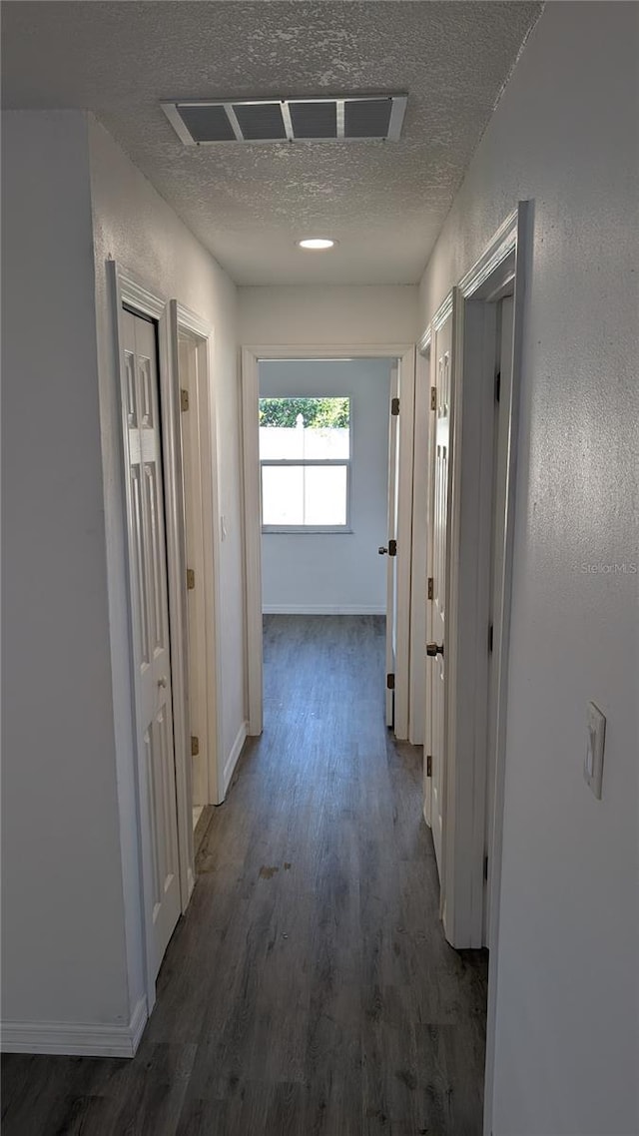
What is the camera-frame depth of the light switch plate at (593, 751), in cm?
106.8
